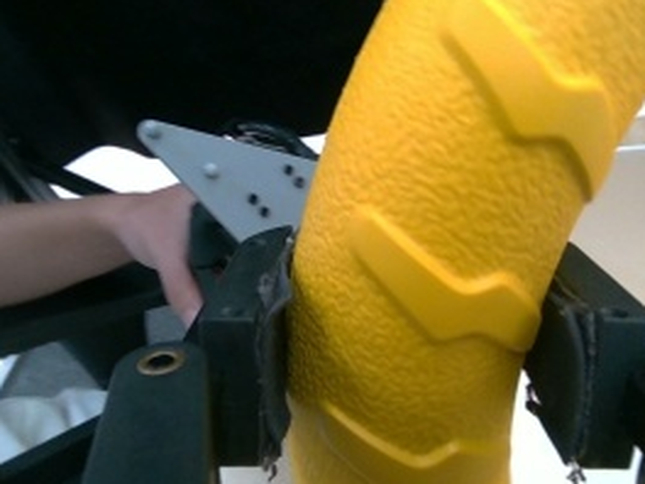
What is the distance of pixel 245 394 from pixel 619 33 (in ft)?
0.221

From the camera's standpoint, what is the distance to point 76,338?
1.601ft

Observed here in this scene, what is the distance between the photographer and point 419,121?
0.221 ft

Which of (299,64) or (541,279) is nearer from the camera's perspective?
(541,279)

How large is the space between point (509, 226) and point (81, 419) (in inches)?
17.67

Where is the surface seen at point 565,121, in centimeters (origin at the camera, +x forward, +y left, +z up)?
(6.4, -3.0, 1.5)

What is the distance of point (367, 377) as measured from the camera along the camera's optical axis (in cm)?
7.7

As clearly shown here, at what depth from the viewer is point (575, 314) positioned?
72 mm

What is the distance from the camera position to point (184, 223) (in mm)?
302

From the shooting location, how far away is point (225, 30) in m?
1.158

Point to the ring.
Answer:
[453,240]

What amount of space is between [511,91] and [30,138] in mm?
1601

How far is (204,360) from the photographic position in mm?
71

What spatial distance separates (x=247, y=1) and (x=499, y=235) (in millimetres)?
1161

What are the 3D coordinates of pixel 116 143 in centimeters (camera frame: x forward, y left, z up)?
(142.9, 53.9, 26.0)

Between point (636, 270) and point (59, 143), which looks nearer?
point (636, 270)

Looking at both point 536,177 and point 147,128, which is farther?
point 147,128

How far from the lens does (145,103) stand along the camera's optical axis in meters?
1.327
